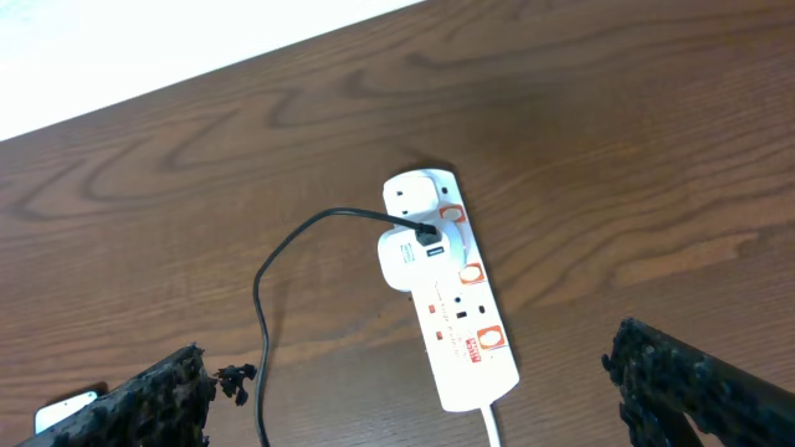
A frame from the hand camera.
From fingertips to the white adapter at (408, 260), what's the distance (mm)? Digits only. 227
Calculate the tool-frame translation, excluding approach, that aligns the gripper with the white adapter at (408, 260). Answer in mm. right: 10; down: 90
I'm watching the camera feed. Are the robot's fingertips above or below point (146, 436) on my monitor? above
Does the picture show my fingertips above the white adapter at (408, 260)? no
